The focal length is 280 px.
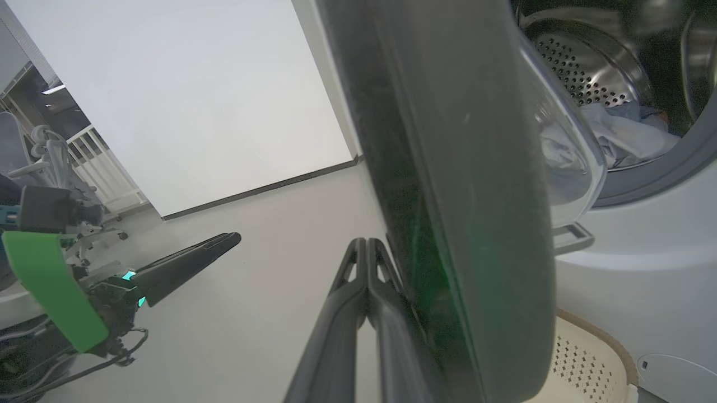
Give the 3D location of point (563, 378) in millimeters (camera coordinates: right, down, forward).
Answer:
(305, 266, 396)

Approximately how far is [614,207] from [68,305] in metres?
0.520

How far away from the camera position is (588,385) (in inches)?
14.37

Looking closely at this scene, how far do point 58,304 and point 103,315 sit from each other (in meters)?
0.035

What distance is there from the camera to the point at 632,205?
10.69 inches

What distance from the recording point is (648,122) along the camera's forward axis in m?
0.319

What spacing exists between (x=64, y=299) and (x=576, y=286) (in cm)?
54.2

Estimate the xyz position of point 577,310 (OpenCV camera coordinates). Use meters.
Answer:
(0.301, 0.152, 0.369)

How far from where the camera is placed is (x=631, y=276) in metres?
0.289

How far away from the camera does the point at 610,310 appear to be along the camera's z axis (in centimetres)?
32.9

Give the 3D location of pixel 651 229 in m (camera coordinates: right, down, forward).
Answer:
(0.296, 0.029, 0.264)

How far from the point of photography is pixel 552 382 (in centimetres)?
40.8

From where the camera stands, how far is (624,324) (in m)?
0.322

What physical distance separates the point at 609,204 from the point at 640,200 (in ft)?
0.093

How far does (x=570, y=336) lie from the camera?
1.203 ft

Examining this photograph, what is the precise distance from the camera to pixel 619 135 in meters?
0.320
